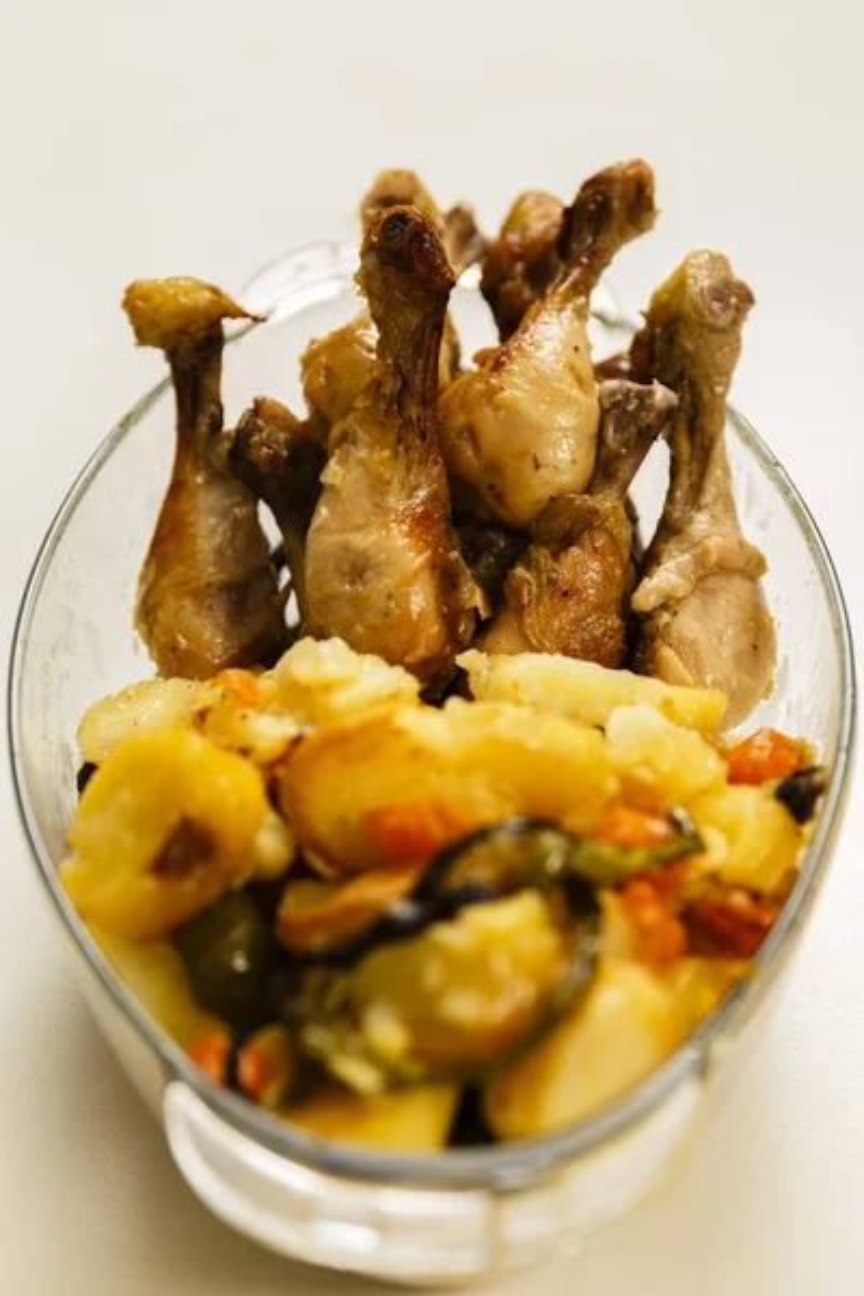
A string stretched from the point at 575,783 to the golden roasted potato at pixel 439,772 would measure 1.1 inches.
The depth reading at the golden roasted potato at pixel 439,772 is 17.6 inches.
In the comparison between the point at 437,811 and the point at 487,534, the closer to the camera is the point at 437,811.
